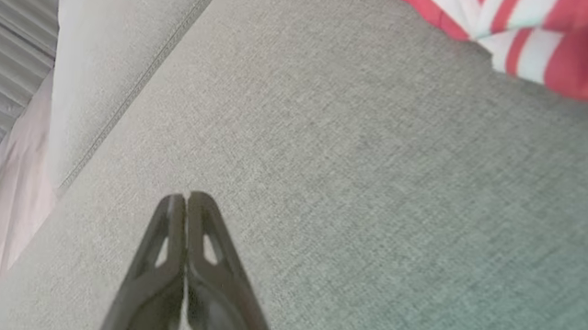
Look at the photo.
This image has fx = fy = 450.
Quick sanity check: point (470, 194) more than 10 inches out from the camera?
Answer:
No.
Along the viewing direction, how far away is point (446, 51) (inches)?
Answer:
~7 inches.
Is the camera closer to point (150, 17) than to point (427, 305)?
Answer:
No.
